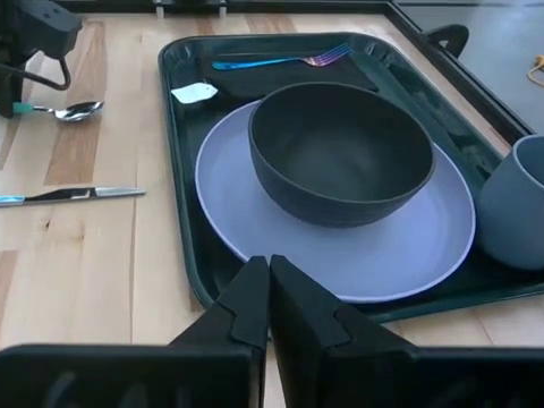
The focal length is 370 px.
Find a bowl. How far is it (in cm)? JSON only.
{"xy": [341, 152], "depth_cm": 35.2}
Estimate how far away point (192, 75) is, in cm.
48.7
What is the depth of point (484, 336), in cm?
28.3
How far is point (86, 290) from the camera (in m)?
0.287
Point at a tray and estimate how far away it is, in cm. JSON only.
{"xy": [483, 282], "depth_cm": 30.6}
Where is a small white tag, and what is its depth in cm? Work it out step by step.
Pixel: (201, 91)
Edges: (177, 97), (215, 87)
Span in the image = sqrt((215 - 177)^2 + (97 - 87)^2) = 39 px
Actual span: about 4.8 cm
Distance = focal length * actual span / span in the image = 370 * 4.8 / 39 = 45.5 cm
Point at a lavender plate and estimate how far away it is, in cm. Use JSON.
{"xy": [377, 262], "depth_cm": 30.5}
